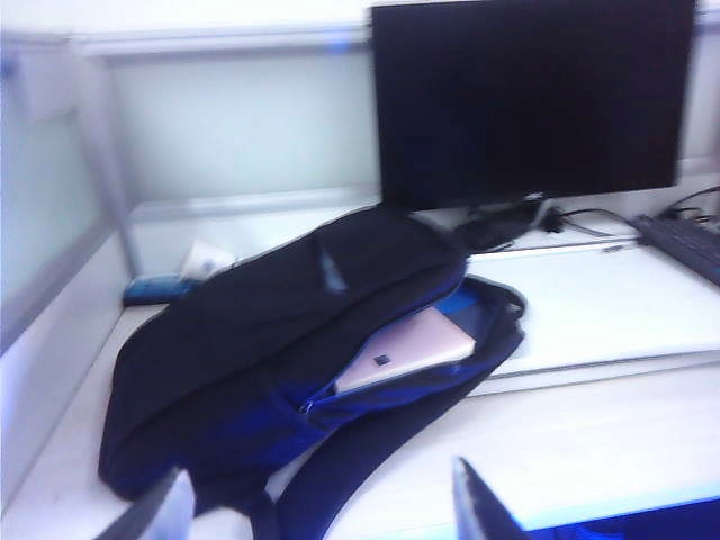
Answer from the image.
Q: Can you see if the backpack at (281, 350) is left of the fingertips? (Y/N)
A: Y
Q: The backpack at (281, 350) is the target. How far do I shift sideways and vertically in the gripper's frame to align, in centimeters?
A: left: 7.9 centimeters; down: 22.6 centimeters
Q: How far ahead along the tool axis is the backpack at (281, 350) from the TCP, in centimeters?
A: 32.9 centimeters
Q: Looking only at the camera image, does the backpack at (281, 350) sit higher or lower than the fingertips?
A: higher
